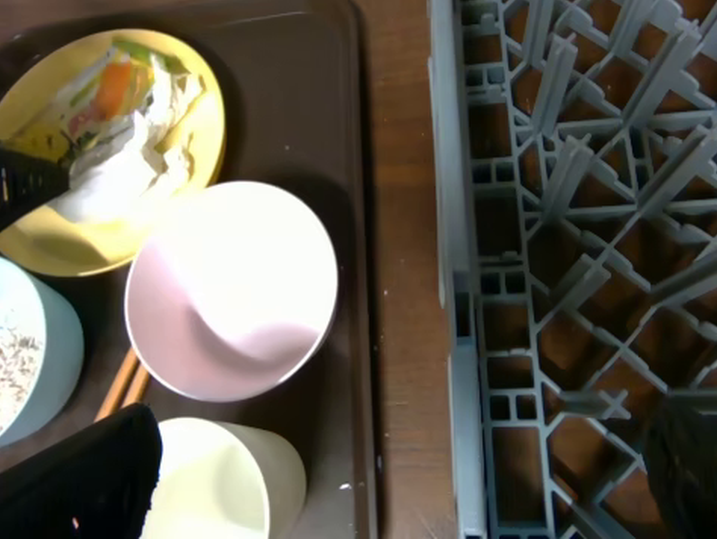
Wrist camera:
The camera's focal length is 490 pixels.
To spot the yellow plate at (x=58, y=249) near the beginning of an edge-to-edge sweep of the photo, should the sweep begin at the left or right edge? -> left
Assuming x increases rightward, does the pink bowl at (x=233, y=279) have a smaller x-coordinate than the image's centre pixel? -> yes
